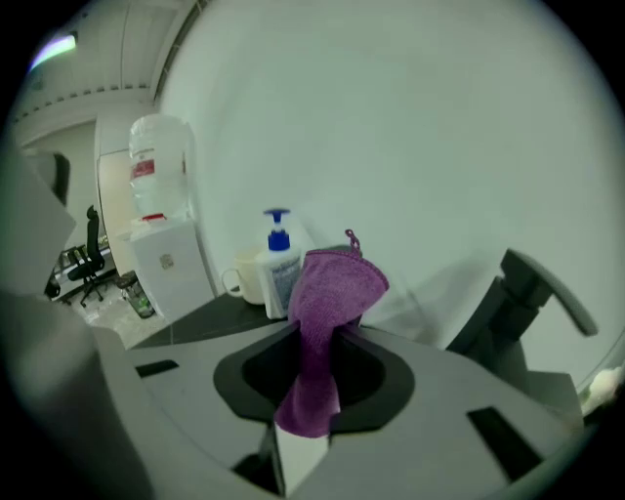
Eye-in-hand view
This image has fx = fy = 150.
depth check: the point at (434, 243) vs the point at (349, 290), which is farther
Format: JSON Answer: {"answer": "point at (434, 243)"}
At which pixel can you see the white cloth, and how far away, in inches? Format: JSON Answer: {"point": null, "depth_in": null}
How far are the point at (306, 137) and the purple cloth located at (330, 299) from each other? Use inches. A rough figure will do. Format: JSON Answer: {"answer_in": 9}
